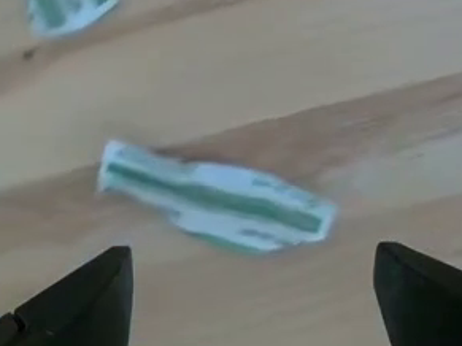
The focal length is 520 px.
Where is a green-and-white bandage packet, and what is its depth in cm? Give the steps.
Pixel: (232, 205)
Endpoints: (98, 173), (329, 231)
Size in the image = √((329 - 98)² + (231 - 173)²) = 238 px
Actual size ≈ 9.2 cm
Distance from the camera = focal length × actual size / size in the image = 520 × 9.2 / 238 = 20.1 cm
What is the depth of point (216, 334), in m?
0.222
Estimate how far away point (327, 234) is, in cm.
20.3
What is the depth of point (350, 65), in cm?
18.0
